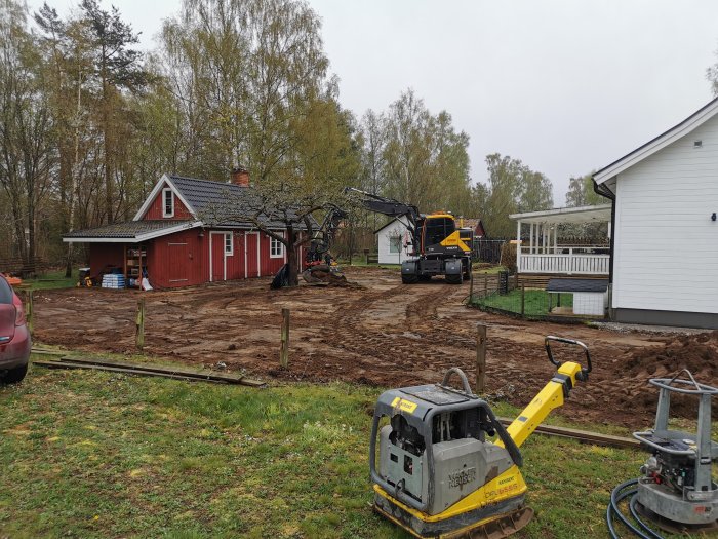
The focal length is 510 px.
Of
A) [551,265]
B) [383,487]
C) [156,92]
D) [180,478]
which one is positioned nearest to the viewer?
[383,487]

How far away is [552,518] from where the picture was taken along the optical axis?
3.84m

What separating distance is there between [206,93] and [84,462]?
94.9ft

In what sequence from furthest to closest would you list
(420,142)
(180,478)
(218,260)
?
(420,142) → (218,260) → (180,478)

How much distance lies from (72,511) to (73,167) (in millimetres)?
25867

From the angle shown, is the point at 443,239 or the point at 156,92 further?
the point at 156,92

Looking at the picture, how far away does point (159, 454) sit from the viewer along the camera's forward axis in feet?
16.0

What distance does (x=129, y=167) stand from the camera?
2934 cm

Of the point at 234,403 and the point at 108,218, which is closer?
the point at 234,403

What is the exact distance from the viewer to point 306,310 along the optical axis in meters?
15.6

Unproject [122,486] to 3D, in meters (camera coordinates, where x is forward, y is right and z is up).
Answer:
(4.21, -1.94, -1.78)

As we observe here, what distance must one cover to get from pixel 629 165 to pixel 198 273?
1736 cm

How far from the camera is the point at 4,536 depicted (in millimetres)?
3438

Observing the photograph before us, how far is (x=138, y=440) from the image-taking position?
5184mm

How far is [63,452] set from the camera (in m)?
4.84

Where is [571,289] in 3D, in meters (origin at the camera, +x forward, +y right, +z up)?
(14.34, 5.95, -0.55)

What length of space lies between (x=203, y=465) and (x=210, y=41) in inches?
1173

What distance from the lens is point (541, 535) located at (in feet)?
11.9

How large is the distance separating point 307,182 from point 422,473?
27572 mm

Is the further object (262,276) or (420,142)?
(420,142)

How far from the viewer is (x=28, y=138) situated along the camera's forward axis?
24.8 metres

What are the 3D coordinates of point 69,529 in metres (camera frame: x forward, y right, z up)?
(3.55, -2.01, -1.80)

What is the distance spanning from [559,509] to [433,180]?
135 feet
